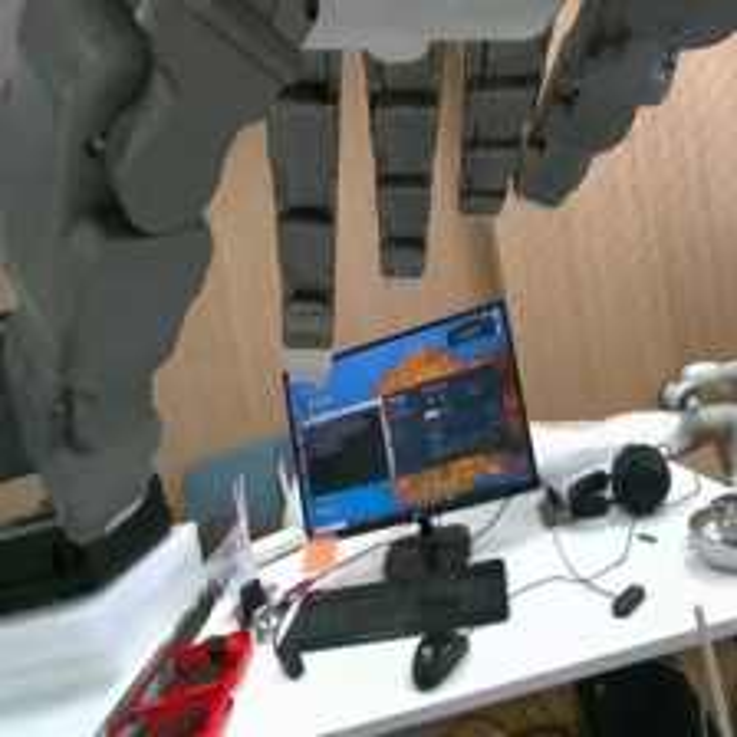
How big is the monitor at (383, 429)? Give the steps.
Actual size ≈ 54.0 cm
Edges: (297, 451), (521, 395)
Size in the image = √((521 − 297)² + (451 − 395)²) = 231 px
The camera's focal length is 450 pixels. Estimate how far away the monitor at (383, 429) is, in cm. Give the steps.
Distance = focal length × actual size / size in the image = 450 × 54.0 / 231 = 105.2 cm
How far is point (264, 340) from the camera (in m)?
2.818
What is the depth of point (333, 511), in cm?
109.0
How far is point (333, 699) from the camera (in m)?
0.736
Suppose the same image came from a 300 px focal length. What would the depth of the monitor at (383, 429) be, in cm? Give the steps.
Distance = focal length × actual size / size in the image = 300 × 54.0 / 231 = 70.1 cm
